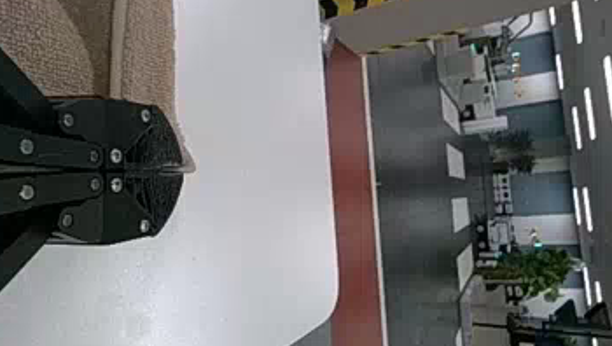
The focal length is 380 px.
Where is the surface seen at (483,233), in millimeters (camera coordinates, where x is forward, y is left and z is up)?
(8852, -4170, -1418)

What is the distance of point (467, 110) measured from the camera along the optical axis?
28.346 ft

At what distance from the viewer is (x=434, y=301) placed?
448.6 cm

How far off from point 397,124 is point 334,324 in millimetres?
2200

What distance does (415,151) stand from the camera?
4368 mm

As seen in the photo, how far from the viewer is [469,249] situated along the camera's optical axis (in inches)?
290.15

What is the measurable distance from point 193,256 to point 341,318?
242.7 centimetres

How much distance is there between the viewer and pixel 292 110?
400mm

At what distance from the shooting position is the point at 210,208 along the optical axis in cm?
28.3

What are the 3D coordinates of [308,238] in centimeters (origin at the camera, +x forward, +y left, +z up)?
(39.9, -0.3, -6.9)

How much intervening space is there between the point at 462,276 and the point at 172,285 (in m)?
6.886

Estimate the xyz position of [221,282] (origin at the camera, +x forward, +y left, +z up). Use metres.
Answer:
(0.285, 0.063, -0.082)

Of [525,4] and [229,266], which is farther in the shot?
[525,4]

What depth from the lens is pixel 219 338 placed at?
276 mm

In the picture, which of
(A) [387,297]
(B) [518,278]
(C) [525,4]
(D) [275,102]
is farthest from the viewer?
(B) [518,278]

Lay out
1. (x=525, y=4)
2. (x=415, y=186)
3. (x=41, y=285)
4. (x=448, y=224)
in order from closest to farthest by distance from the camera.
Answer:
(x=41, y=285), (x=525, y=4), (x=415, y=186), (x=448, y=224)

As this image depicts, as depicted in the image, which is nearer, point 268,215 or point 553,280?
point 268,215

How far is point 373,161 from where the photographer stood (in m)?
3.111

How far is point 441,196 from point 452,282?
1269 millimetres

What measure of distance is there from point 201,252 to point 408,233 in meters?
3.750

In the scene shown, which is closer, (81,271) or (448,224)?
(81,271)

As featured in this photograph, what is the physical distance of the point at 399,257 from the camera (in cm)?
351.5

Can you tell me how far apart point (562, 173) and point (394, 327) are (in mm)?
12185
